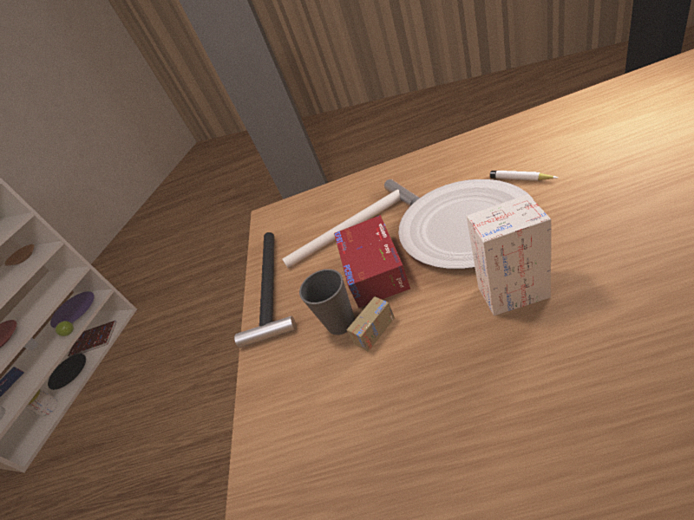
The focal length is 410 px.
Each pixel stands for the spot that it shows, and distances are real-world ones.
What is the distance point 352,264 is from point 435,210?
0.785 feet

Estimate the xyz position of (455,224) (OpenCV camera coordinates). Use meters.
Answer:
(0.213, -0.070, 0.807)

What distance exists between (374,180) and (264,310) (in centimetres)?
44.3

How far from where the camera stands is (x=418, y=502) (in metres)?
0.49

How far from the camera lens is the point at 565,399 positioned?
1.696 feet

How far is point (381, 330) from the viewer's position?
674 mm

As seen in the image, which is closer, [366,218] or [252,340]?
[252,340]

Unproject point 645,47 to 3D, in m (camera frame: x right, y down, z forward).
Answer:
(1.154, -0.822, 1.591)

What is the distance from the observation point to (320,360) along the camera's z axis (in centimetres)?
68.1

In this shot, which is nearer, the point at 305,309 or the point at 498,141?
the point at 305,309

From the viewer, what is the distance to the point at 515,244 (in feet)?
1.79

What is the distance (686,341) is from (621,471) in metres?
0.20

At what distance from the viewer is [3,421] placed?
1741 millimetres

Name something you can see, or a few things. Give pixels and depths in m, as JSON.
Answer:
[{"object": "box", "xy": [512, 253], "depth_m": 0.555}, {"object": "cup", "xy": [330, 308], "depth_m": 0.650}, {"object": "marker", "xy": [520, 175], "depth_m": 0.833}, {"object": "hammer", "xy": [266, 303], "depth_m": 0.788}]

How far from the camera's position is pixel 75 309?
218.4 cm

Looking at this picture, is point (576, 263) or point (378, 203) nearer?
point (576, 263)

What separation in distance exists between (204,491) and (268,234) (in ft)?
3.42

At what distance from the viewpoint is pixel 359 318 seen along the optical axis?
2.175 ft
